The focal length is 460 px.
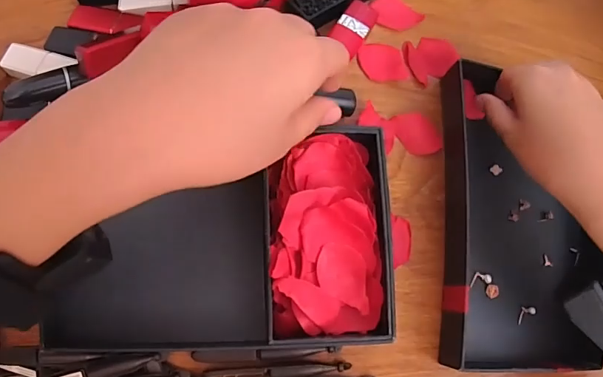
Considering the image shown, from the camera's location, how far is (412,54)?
0.322 m

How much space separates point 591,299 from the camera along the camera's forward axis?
0.226 meters

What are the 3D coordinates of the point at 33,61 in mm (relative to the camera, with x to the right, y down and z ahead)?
(-182, -100, 273)

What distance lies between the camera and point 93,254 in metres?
0.183

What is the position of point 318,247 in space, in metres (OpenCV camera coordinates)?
(0.010, 0.033, 0.253)

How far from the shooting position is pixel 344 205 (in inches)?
9.69

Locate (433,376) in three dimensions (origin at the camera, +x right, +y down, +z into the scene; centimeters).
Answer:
(9.0, 11.9, 27.2)

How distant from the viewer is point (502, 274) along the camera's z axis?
29.3 centimetres

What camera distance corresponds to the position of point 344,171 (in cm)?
26.4

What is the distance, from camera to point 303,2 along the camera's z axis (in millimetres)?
303

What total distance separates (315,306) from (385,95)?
16.1 centimetres

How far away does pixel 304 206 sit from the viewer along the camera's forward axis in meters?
0.251

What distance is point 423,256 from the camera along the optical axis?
0.290 meters
